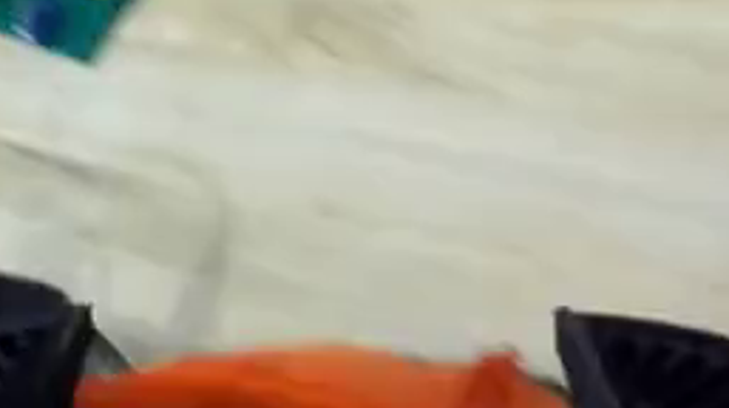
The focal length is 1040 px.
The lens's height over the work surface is 41.3 centimetres.
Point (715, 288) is 0.0 centimetres above the work surface.
